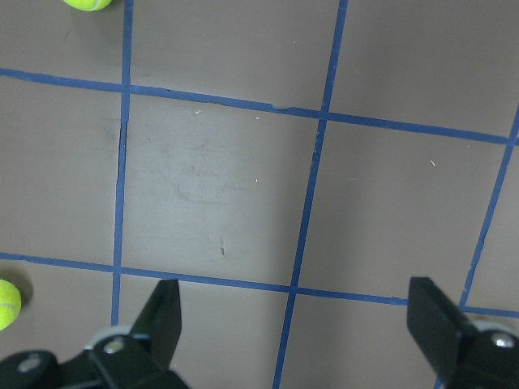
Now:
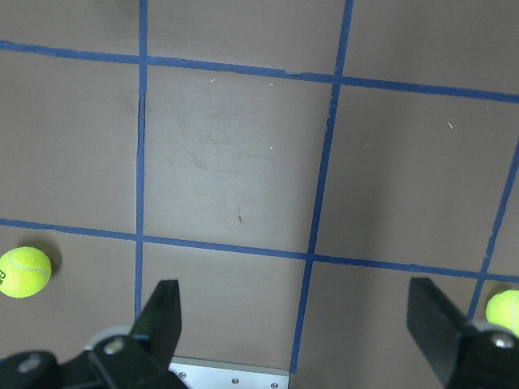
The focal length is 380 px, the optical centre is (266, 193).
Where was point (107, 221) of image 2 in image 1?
[83, 252]
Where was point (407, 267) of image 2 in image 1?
[389, 300]
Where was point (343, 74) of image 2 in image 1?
[329, 111]
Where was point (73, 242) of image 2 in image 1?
[45, 274]
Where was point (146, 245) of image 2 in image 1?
[124, 277]
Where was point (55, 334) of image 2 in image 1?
hidden
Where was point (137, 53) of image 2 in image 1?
[119, 82]
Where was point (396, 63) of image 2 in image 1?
[382, 101]
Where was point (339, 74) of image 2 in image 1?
[325, 110]
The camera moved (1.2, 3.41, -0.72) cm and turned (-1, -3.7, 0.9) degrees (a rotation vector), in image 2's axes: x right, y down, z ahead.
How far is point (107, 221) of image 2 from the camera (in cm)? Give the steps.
Match in image 1: (83, 252)
Lens distortion: small
Without the rotation = (83, 252) rotated by (1, 3.7, -0.9) degrees = (114, 246)
Disparity in y = 246 − 221 = 25 px
Pixels from centre = 246 − 193 = 53 px
Depth = (focal length × move down − pixels from centre × move ahead) / disparity = (380 × 3.41 − 53 × (-0.72)) / 25 = (1295.8 − (-38.16)) / 25 = 1333.96 / 25 = 53.4 cm
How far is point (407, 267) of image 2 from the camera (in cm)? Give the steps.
Match in image 1: (389, 300)
Lens distortion: small
Without the rotation = (389, 300) rotated by (1, 3.7, -0.9) degrees = (418, 293)
Disparity in y = 293 − 267 = 26 px
Pixels from centre = 293 − 193 = 100 px
Depth = (focal length × move down − pixels from centre × move ahead) / disparity = (380 × 3.41 − 100 × (-0.72)) / 26 = (1295.8 − (-72)) / 26 = 1367.8 / 26 = 52.6 cm
